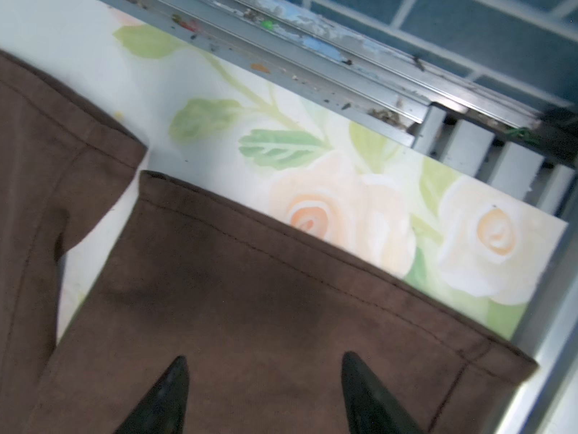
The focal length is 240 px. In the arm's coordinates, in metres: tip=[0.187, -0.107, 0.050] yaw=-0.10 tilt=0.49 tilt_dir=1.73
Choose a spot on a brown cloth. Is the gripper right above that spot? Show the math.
Brown cloth: pixel (22, 169)
Where the gripper would land: (270, 325)
Gap right in the picture ≈ -0.148 m
Gap up in the picture ≈ 0.083 m
Picture right, in the arm's axes = (cos(yaw), sin(yaw)) = (cos(-0.10), sin(-0.10)) = (0.995, -0.100)
Picture up, in the arm's axes = (-sin(yaw), cos(yaw)) = (0.100, 0.995)
Move = gap right * picture right + gap up * picture up = -0.148 * (0.995, -0.100) + 0.083 * (0.100, 0.995) = (-0.139, 0.097) m
Goal = tip + move = (0.187, -0.107) + (-0.139, 0.097) = (0.048, -0.010) m
Length of the move = sqrt((-0.139)^2 + 0.097^2) = 0.169 m
Lined up (within 0.02 m)? 0.169 >= 0.02, so no
